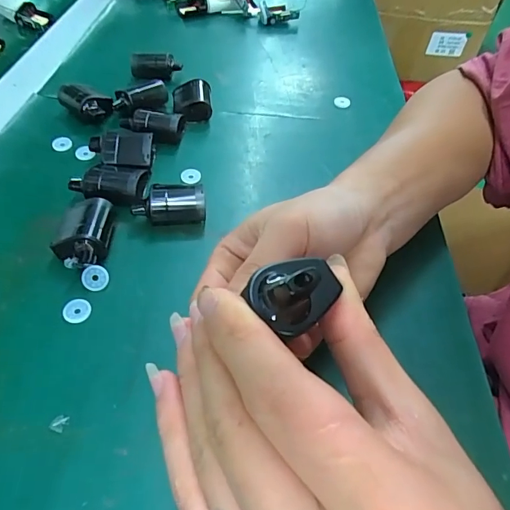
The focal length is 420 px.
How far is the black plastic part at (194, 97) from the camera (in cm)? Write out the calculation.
Edges: (192, 79), (192, 122)
Real size ≈ 4.3 cm
Size in pixels = 122 - 79 = 43 px
Distance from the camera = focal length × real size / size in pixels = 420 × 4.3 / 43 = 42.0 cm
